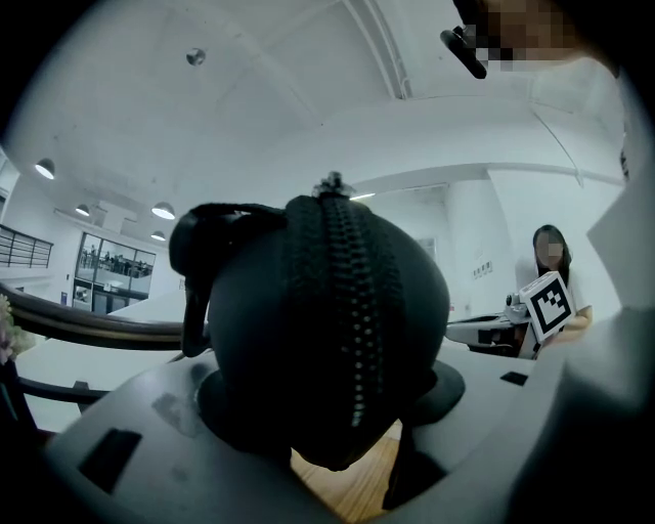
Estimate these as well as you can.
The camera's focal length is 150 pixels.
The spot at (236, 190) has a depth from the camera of 2.694 meters.
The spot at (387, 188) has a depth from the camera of 1.308 meters.
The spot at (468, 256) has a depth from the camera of 1.588 meters.
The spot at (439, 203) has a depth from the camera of 2.628 meters.
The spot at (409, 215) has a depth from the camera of 2.902 meters.
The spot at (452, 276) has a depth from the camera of 2.264 meters.
